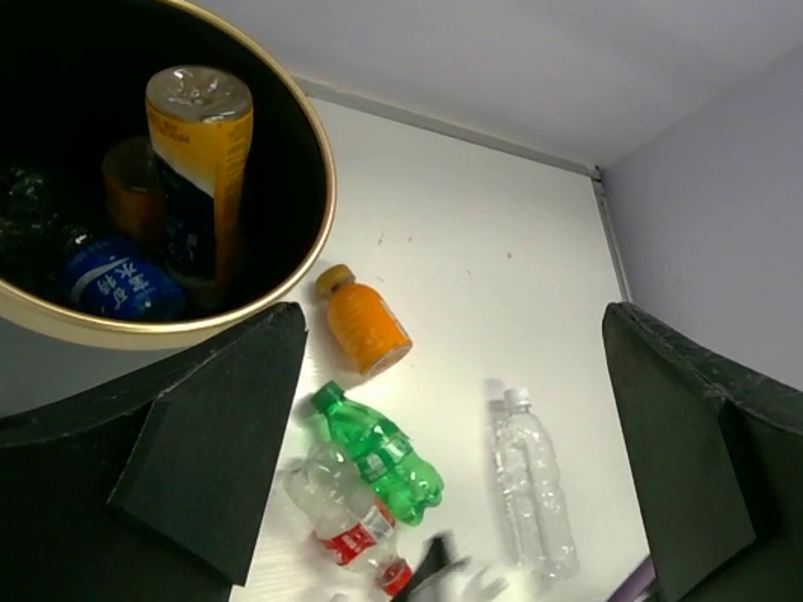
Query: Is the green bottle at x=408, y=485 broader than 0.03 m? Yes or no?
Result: Yes
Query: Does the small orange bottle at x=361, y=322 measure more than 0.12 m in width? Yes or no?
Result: No
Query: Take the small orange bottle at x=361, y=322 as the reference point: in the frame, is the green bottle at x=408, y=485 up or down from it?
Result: Down
